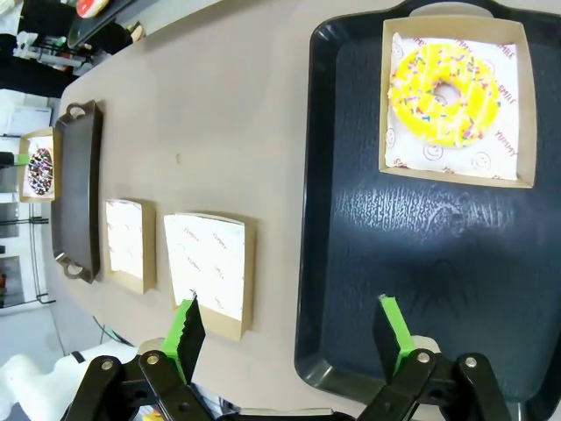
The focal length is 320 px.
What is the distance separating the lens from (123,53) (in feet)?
1.722

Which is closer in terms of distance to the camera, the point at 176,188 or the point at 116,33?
the point at 176,188

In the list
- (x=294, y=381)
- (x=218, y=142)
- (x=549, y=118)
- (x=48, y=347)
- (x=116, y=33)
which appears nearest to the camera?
(x=549, y=118)

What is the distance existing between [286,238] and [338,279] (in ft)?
0.247

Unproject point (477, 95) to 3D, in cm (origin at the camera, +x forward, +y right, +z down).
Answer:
(20.3, 15.3, -9.5)

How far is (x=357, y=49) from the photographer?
289 mm

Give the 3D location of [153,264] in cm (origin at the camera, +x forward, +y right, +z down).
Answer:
(47.9, -20.4, 7.6)

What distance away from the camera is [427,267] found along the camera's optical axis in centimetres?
26.8

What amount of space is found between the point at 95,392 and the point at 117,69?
2.106 ft

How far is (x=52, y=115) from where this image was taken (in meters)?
3.034

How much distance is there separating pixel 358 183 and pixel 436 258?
0.103 m

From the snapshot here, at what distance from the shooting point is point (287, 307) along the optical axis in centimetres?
35.6

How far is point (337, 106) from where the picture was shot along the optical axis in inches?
12.01

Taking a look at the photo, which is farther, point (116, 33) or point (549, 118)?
point (116, 33)

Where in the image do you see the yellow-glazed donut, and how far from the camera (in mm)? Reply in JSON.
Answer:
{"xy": [416, 97], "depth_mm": 228}

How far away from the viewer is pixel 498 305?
23.3 centimetres

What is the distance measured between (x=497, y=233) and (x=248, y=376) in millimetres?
350

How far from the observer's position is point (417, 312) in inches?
10.80
